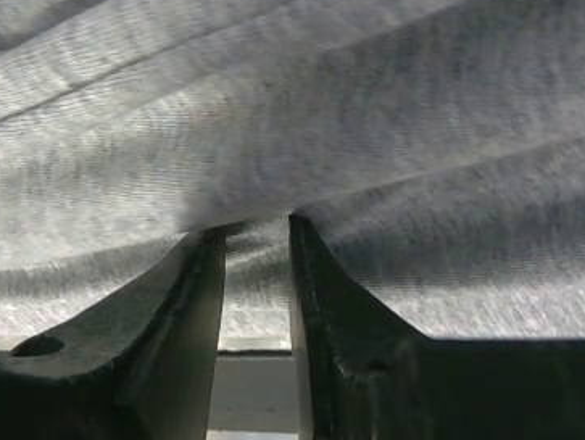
Range to the spot at x=382, y=244 (cm)? Digits only.
Answer: 14.0
Range to the spot at x=102, y=42 (cm)? Digits only.
Answer: 9.6
Range to the spot at x=298, y=20 (cm)? Digits only.
Answer: 9.1
Range to the spot at x=348, y=89 (cm)? Digits only.
Answer: 10.5
Range to the spot at x=203, y=81 (cm)? Digits only.
Answer: 10.5
Range to the spot at x=68, y=76 (cm)? Digits only.
Answer: 10.2
How distant is the spot at x=203, y=81 from the spot at x=382, y=244 (cm)? Digits only.
Answer: 5.7
